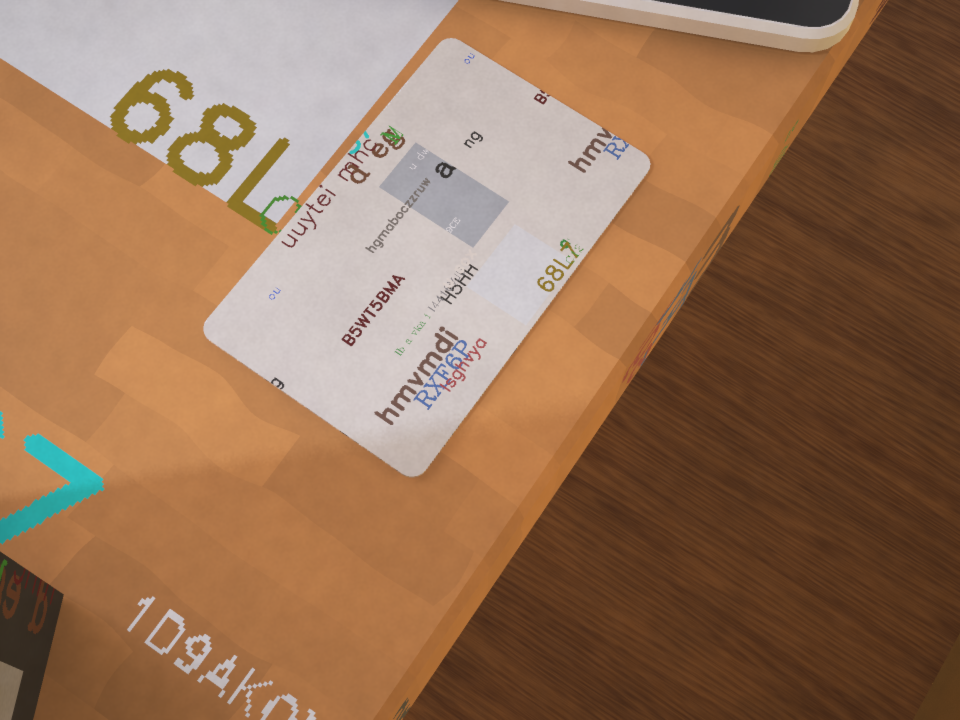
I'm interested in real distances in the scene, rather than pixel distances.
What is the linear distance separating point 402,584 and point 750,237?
82.7 cm

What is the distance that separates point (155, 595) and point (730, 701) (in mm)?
727

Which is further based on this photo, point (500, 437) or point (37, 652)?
point (500, 437)

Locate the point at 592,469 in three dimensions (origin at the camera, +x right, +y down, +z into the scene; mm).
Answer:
(81, 79, 968)

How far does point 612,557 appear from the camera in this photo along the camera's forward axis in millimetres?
945

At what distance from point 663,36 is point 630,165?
0.03m

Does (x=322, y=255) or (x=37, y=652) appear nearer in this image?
(x=37, y=652)

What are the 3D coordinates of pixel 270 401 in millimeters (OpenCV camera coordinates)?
(-41, 8, 263)

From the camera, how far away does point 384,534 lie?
0.25 m

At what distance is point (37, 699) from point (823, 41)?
0.677 feet

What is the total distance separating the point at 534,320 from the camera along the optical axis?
0.882 feet

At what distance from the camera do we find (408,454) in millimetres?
259

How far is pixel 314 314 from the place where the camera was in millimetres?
269

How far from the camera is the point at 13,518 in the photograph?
254mm

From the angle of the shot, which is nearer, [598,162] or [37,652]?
[37,652]

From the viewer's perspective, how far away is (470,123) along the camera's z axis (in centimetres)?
28.4

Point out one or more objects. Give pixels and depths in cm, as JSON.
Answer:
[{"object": "card", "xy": [427, 255], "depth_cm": 27.4}]

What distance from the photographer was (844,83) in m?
1.08
